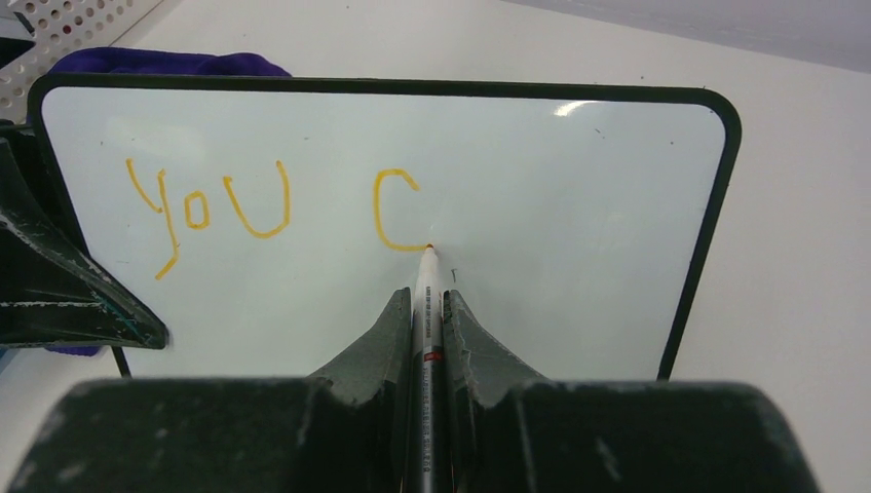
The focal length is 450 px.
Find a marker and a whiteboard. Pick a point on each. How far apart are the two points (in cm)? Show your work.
Marker: at (424, 447), depth ≈ 8.6 cm
Whiteboard: at (552, 187), depth ≈ 18.3 cm
Offset in the image plane ≈ 8.1 cm
Depth offset = 18.3 - 8.6 = 9.7 cm
Distance = sqrt(offset in the image plane^2 + depth offset^2) = sqrt(8.1^2 + 9.7^2) = 12.6 cm
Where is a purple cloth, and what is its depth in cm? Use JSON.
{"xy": [95, 61], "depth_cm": 42.3}
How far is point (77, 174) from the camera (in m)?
0.203
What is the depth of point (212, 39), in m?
0.486
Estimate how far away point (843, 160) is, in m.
0.401
